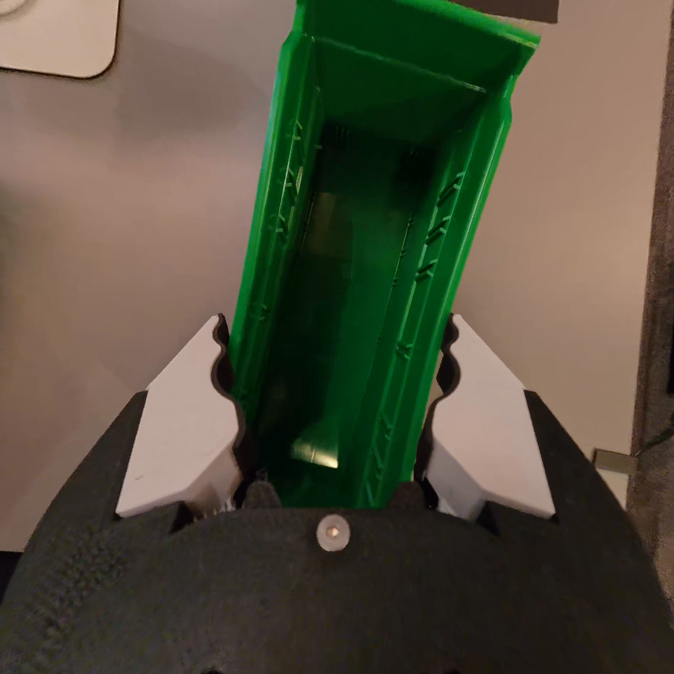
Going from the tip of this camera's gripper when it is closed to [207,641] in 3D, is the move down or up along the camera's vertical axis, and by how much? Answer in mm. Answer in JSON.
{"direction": "down", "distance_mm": 56}

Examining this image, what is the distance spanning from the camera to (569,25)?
283 mm

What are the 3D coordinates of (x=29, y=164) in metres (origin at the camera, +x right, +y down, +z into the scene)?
(-0.291, -0.163, 0.267)

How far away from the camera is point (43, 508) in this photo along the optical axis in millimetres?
269

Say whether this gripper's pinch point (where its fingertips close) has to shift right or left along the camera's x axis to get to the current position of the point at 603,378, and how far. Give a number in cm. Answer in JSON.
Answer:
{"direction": "right", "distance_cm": 27.0}

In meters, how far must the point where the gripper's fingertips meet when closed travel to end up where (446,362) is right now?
0.069

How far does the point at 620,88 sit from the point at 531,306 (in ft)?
0.782

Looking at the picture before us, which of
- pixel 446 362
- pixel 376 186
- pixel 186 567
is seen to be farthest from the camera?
pixel 376 186

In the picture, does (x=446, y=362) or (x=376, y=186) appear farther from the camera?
(x=376, y=186)

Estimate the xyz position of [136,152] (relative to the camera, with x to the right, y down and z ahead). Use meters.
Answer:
(-0.192, -0.176, 0.271)

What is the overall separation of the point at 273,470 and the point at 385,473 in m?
0.105

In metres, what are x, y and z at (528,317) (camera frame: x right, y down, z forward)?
(0.193, -0.019, 0.285)

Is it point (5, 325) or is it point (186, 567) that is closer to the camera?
point (186, 567)

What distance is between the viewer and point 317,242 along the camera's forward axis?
0.209 m

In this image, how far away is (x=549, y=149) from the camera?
0.285 metres

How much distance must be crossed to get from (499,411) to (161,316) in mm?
293

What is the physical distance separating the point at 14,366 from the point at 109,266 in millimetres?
130

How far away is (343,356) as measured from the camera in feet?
0.711

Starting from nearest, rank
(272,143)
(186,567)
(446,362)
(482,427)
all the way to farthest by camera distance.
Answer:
(186,567) < (482,427) < (446,362) < (272,143)

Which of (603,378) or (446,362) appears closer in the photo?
(446,362)

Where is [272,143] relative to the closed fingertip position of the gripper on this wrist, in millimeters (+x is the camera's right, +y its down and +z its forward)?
(-29, -69, -29)

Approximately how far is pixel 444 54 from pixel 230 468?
19.5 cm

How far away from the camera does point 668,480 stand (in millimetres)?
1202

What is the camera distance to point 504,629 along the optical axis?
0.130 ft

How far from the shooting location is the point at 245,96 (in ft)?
0.899

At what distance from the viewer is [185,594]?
0.042 m

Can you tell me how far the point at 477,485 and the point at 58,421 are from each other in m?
0.366
